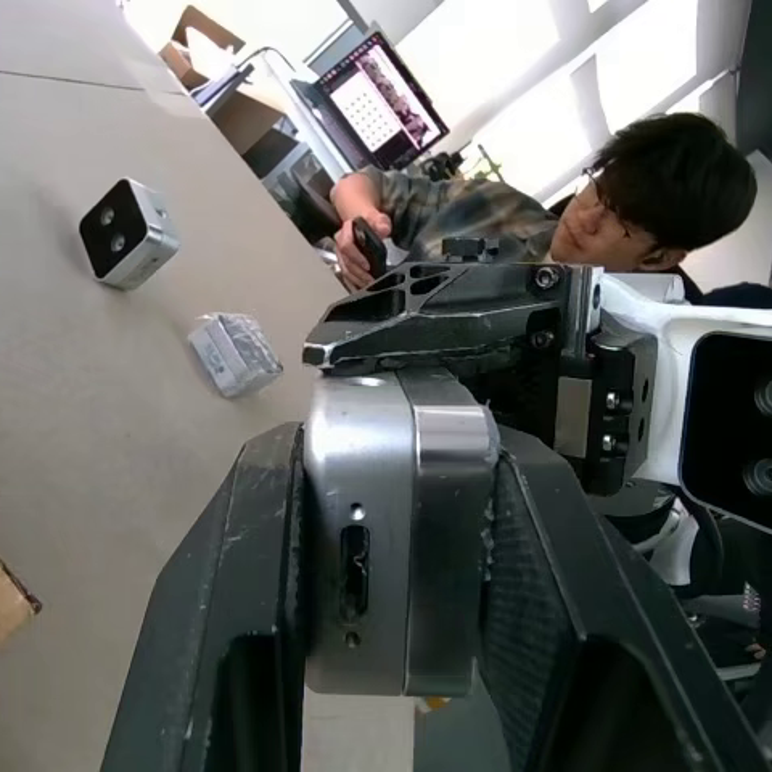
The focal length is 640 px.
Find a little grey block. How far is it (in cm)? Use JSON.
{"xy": [234, 354], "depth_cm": 33.3}
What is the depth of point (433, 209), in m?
1.056
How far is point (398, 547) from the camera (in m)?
0.076
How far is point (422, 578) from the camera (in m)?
0.076
